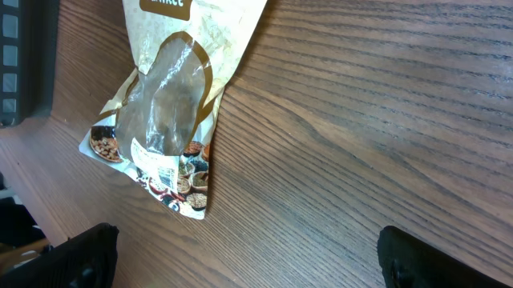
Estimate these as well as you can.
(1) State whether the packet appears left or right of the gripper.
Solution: left
